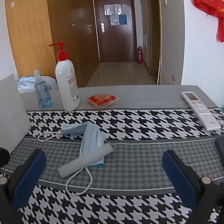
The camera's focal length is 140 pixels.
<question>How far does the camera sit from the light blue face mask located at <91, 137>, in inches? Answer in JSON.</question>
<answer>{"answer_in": 10.9}</answer>
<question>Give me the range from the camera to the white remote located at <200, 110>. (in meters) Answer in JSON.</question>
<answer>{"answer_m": 0.316}</answer>
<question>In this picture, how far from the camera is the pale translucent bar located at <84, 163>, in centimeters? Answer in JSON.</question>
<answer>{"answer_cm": 23.7}</answer>
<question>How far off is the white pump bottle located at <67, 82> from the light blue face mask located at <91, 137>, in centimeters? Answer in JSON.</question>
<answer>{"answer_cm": 17.1}</answer>
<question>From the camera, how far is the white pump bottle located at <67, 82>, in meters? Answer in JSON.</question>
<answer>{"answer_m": 0.363}</answer>
